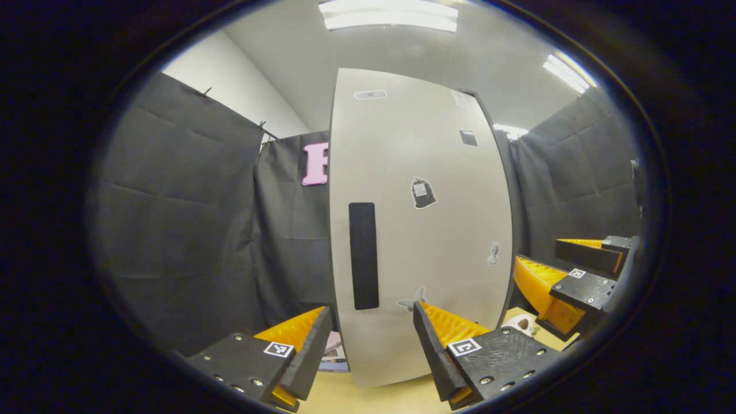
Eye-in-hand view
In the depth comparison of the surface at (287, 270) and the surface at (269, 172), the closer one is the surface at (287, 270).
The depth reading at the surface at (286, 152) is 117.1 cm.
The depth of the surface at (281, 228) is 98.1 cm.
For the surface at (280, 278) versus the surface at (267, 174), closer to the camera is the surface at (280, 278).
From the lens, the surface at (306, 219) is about 101.1 cm away.
